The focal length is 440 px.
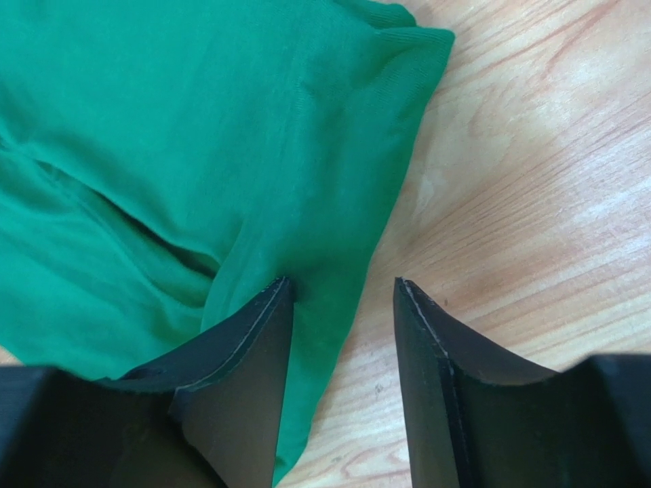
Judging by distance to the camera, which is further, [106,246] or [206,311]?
[106,246]

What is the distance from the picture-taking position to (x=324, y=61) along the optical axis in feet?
0.50

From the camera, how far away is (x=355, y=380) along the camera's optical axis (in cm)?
17.9

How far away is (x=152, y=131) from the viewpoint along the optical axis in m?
0.20

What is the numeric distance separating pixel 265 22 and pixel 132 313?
149 mm

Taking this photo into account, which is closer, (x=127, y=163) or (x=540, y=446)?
(x=540, y=446)

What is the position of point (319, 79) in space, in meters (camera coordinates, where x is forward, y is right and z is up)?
(0.155, -0.002, 0.058)

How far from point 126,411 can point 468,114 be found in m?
0.14

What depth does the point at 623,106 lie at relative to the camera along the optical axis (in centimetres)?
12.7

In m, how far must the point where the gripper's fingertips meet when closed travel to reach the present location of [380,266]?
0.03

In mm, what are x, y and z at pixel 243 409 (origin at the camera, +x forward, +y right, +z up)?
(82, -15, -31)

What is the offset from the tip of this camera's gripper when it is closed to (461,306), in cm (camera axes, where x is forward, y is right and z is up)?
(0.7, 4.4, -0.6)

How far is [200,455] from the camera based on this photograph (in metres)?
0.06

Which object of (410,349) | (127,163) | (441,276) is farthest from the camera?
(127,163)

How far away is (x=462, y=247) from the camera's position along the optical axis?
0.15 metres

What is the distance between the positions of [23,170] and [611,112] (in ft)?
0.85

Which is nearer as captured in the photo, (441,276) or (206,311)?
(441,276)

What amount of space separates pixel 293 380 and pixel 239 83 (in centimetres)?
12.1

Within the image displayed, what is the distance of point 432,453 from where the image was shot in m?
0.08

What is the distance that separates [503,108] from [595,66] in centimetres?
2.8

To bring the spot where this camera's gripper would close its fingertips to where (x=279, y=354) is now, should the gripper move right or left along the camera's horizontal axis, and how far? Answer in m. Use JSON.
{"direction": "left", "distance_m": 0.019}

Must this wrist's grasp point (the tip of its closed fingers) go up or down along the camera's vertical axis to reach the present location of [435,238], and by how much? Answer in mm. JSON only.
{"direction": "up", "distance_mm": 18}

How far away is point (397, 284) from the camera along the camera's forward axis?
14.0 centimetres

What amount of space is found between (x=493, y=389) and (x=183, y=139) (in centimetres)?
17.3

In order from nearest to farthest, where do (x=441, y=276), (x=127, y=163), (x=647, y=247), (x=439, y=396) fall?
(x=439, y=396)
(x=647, y=247)
(x=441, y=276)
(x=127, y=163)

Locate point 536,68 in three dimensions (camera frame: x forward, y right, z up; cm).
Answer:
(13.5, 6.7, 5.5)

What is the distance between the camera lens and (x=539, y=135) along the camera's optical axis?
137 mm
